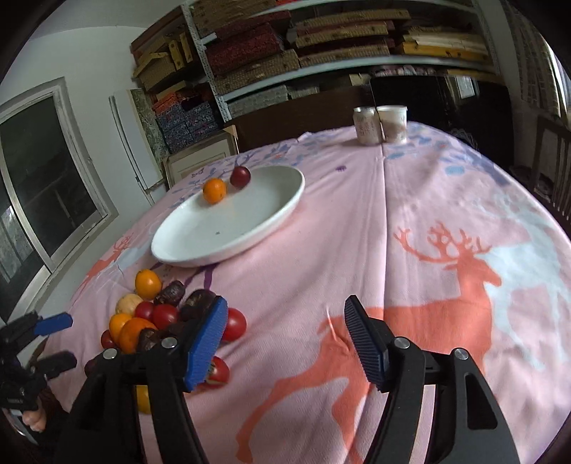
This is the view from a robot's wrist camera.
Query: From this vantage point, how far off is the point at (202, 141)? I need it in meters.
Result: That's 1.301m.
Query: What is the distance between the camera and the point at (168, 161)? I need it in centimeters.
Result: Estimated at 141.9cm.
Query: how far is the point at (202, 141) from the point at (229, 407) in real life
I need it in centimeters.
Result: The distance is about 152.9cm.
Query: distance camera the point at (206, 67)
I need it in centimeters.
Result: It's 100.6cm away.
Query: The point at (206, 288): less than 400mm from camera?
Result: Yes.
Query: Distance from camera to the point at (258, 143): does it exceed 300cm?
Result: No.
